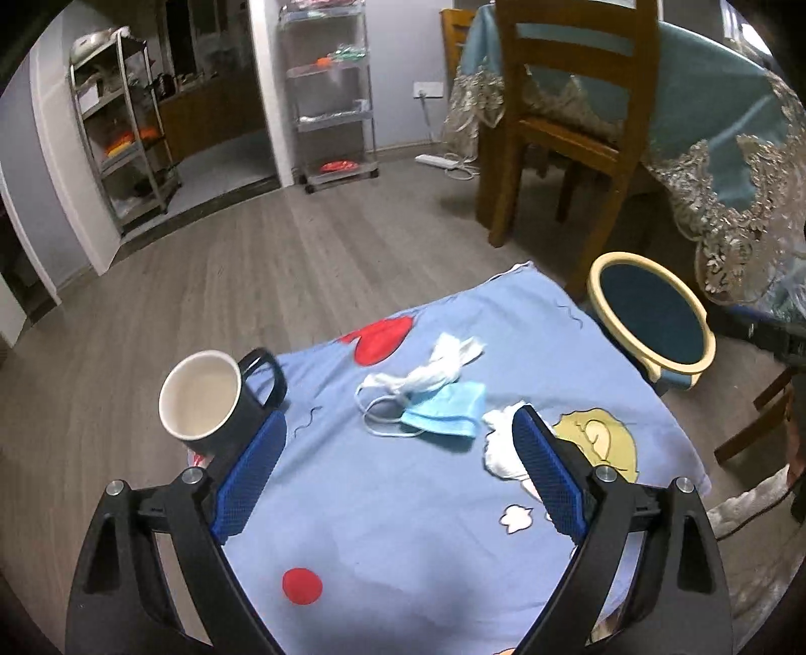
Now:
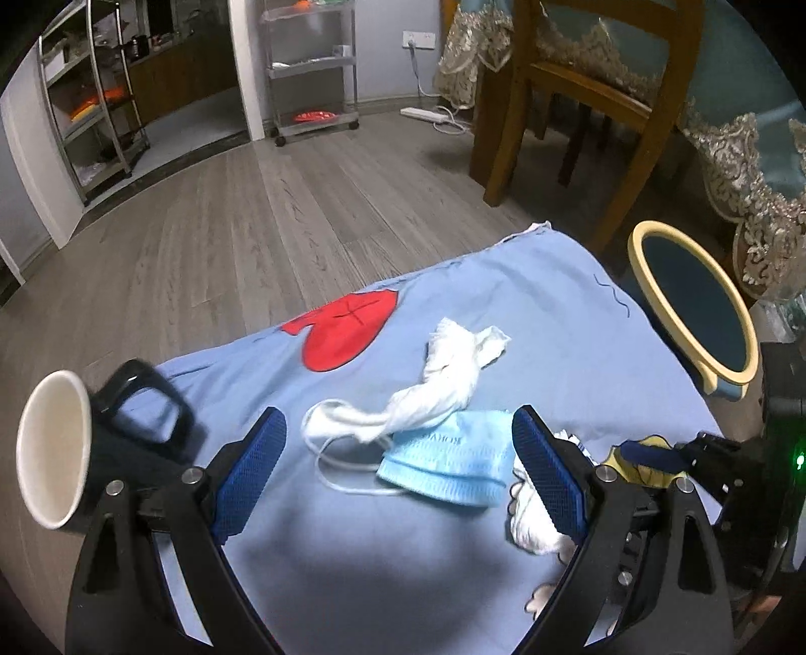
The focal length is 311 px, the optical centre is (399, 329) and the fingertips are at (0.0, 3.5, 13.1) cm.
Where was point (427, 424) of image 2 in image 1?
[429, 389]
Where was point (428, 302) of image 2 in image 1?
[432, 324]
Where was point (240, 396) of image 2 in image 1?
[313, 380]
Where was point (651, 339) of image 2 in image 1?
[600, 343]
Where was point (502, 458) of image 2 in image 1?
[473, 405]
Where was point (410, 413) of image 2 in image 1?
[417, 378]
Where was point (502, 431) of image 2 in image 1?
[474, 392]
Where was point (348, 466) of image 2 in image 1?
[382, 420]
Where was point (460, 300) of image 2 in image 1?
[454, 322]
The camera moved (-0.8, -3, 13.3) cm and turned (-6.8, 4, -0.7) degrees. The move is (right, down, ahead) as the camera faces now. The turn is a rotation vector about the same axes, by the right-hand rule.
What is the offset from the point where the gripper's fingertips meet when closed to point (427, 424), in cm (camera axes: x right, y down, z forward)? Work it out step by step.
Match in image 1: (429, 389)
Lens distortion: small
Without the rotation = (429, 389) rotated by (6.8, -4, 0.7) degrees = (406, 351)
Shift in y = 351 - 424 = -73 px
Pixels from centre = 351 - 329 = 22 px
Depth = (focal length * move down - pixels from centre * move ahead) / shift = (311 * (-3) - 22 * 13.3) / (-73) = (-933 - 292.6) / (-73) = -1225.6 / (-73) = 16.8 cm
Right of the camera ≈ 1.6 cm
Down from the camera ≈ 5.3 cm
Offset = (right, down, depth) - fingertips = (1.6, 5.3, 16.8) - (0.0, 3.5, 13.1) = (1.6, 1.8, 3.7) cm
Between the fingers? no
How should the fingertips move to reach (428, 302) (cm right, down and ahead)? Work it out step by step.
Match in image 1: (432, 324)
Lens distortion: small
Without the rotation = (432, 324) rotated by (6.8, -4, 0.7) degrees = (411, 287)
Shift in x = 411 - 428 = -17 px
Pixels from centre = 411 - 399 = 12 px
Depth = (focal length * move right - pixels from centre * move ahead) / shift = (311 * (-0.8) - 12 * 13.3) / (-17) = (-248.8 - 159.6) / (-17) = -408.4 / (-17) = 24.0 cm
Right of the camera = (x - centre x) * depth / focal length = (428 - 399) * 24.0 / 311 = 2.2 cm
Down from the camera = (y - centre y) * depth / focal length = (302 - 329) * 24.0 / 311 = -2.1 cm
Offset = (right, down, depth) - fingertips = (2.2, -2.1, 24.0) - (0.0, 3.5, 13.1) = (2.2, -5.6, 10.9) cm
Between the fingers? no
